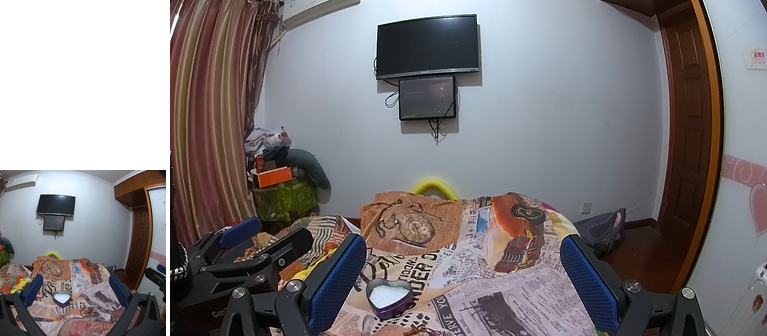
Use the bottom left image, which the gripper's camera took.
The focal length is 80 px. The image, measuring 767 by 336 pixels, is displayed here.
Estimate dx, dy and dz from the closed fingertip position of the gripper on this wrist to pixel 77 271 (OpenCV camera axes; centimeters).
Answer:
(-4.7, 16.9, 69.2)

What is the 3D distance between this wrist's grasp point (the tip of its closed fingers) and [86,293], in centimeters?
32.7

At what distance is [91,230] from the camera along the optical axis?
64.68 inches

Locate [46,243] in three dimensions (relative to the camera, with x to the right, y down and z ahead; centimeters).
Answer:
(-71.8, -19.4, 142.7)

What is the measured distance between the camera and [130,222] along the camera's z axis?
1.932 metres

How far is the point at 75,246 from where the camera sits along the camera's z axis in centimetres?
162.1

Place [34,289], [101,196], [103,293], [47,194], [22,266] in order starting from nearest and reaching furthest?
[34,289] → [103,293] → [22,266] → [47,194] → [101,196]

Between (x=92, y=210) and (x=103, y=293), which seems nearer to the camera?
(x=103, y=293)

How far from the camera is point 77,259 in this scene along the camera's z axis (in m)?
1.032

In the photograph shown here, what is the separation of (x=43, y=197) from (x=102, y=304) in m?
1.763

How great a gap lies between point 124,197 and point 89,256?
69.41 inches

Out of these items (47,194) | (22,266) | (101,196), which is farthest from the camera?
(101,196)

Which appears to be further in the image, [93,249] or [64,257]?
[93,249]

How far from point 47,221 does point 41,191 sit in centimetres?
77.1

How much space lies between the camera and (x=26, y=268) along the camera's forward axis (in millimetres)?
827

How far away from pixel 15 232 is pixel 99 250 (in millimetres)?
1936

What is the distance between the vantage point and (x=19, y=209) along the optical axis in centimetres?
104.3

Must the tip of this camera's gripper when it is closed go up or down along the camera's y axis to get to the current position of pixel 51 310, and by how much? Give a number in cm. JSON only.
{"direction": "down", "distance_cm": 23.1}

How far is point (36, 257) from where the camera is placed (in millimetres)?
1420

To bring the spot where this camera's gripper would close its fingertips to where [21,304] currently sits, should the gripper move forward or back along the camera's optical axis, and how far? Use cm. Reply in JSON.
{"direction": "back", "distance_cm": 8.9}

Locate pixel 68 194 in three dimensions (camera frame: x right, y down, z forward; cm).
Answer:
(-28.0, -123.9, 129.5)

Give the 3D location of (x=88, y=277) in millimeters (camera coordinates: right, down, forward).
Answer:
(49, 209, 654)

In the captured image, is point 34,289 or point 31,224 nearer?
point 34,289

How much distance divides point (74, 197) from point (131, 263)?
2.170m

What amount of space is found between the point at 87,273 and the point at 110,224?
1.507 m

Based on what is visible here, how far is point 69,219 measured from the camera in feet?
4.742

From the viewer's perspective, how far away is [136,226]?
1.722 meters
